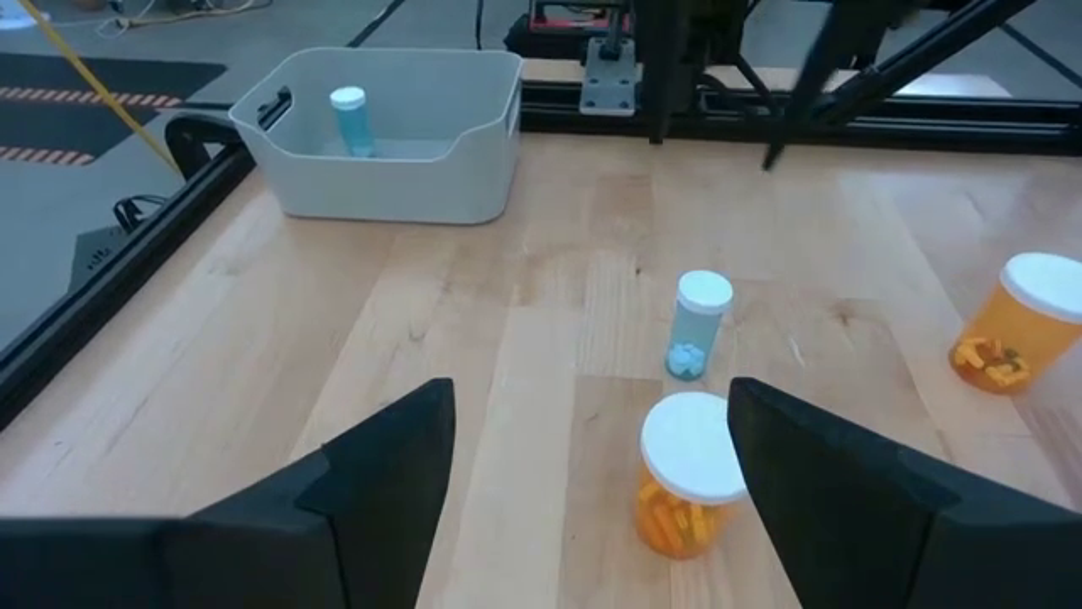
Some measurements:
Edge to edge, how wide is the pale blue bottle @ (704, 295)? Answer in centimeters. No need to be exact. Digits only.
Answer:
2
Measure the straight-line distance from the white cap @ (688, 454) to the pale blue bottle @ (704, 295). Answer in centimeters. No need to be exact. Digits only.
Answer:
9
